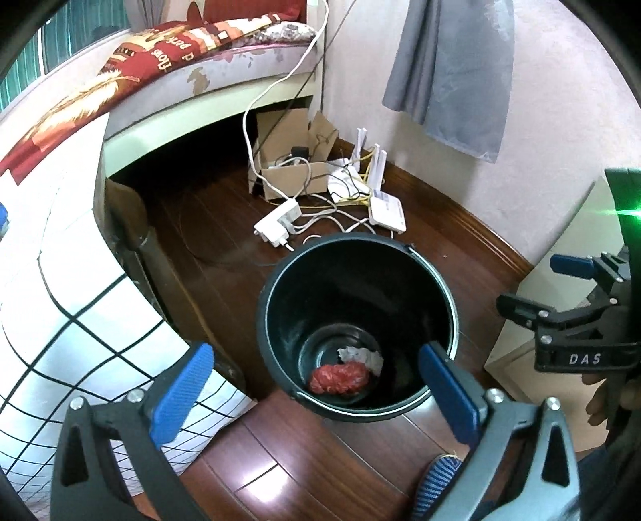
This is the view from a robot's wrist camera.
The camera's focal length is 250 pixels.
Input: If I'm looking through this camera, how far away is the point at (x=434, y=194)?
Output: 70.3 cm
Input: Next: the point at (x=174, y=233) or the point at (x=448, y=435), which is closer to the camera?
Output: The point at (x=448, y=435)
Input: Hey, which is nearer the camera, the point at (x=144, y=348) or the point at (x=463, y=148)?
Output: The point at (x=144, y=348)
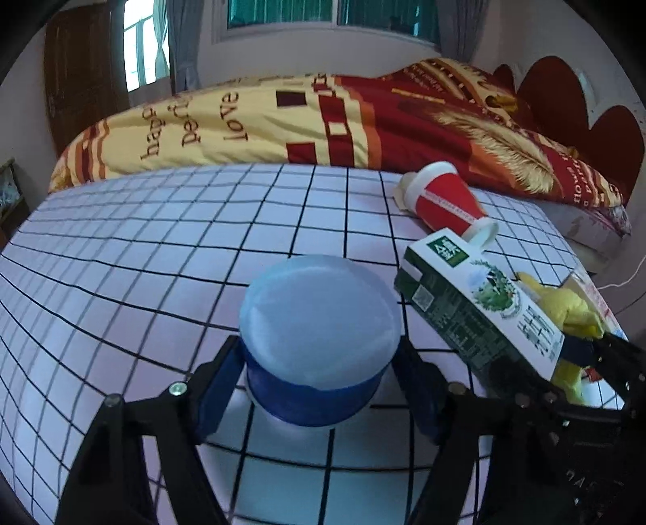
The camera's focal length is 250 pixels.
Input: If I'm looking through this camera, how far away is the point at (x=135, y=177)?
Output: 32.9 cm
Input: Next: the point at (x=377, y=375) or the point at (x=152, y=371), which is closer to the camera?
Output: The point at (x=377, y=375)
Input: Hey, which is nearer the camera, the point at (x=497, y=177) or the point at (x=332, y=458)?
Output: The point at (x=332, y=458)
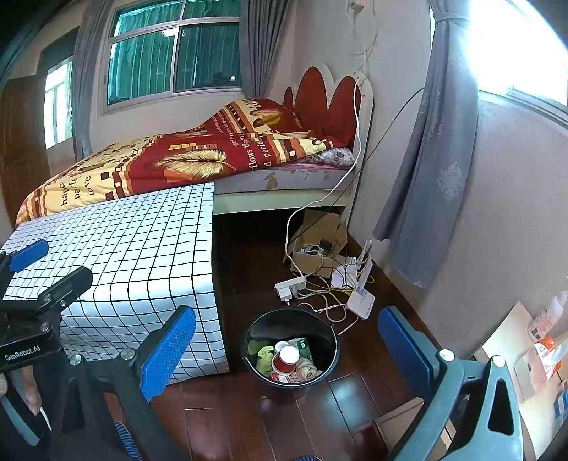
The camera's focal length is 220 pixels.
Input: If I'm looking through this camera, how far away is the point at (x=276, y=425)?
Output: 48.6 cm
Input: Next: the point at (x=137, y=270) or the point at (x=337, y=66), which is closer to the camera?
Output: The point at (x=137, y=270)
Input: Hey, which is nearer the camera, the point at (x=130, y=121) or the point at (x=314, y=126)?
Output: The point at (x=314, y=126)
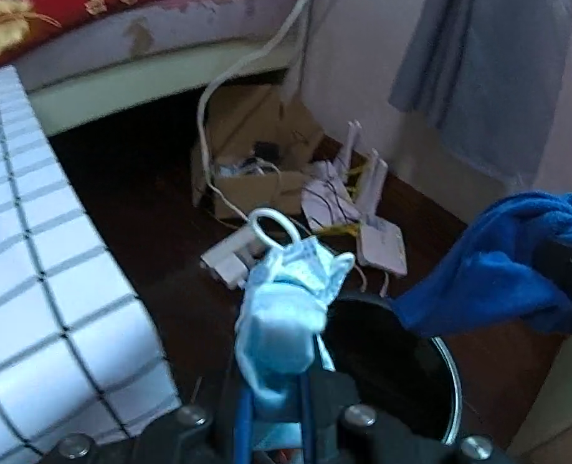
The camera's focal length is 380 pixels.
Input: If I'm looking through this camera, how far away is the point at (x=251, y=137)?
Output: 100.5 cm
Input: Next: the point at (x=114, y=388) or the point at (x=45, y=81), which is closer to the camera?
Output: The point at (x=114, y=388)
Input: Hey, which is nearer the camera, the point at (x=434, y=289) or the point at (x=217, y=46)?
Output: The point at (x=434, y=289)
